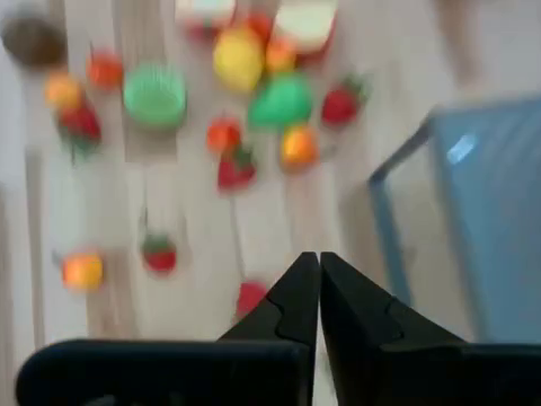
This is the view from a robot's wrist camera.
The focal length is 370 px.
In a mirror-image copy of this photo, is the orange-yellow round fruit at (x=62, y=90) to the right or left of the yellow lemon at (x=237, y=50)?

Right

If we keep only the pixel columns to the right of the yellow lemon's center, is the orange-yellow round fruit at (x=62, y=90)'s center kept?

No

